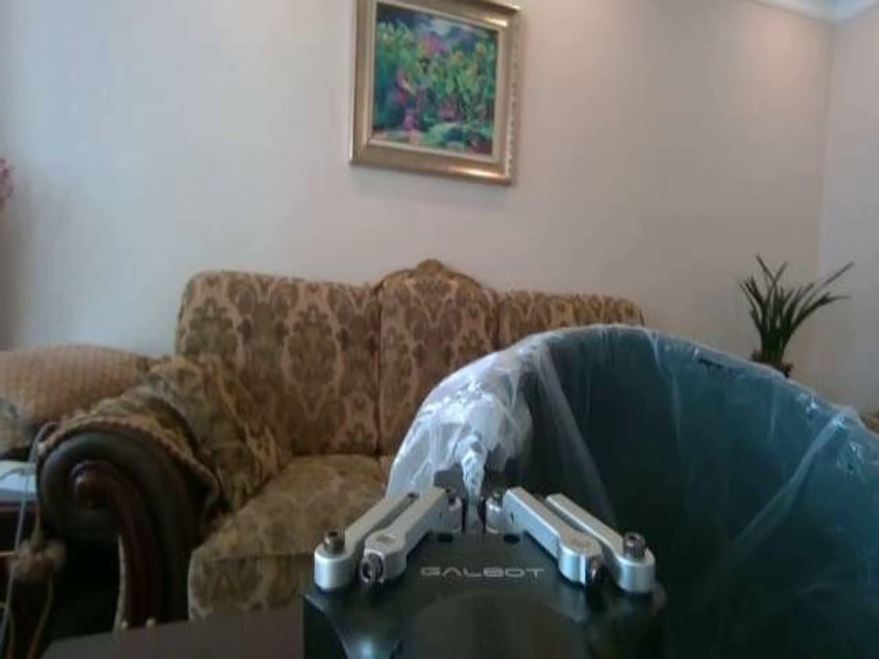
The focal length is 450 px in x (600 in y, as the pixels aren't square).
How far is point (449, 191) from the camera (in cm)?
222.2
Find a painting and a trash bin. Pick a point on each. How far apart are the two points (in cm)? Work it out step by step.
Painting: pixel (434, 88), depth: about 216.1 cm
Trash bin: pixel (684, 442), depth: about 27.8 cm
Gap across the image: about 96.0 cm
Depth gap = 216.1 - 27.8 = 188.3 cm
Distance = sqrt(gap across the image^2 + depth gap^2) = sqrt(96.0^2 + 188.3^2) = 211.4 cm
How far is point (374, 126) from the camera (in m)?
2.100
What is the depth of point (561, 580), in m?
0.142
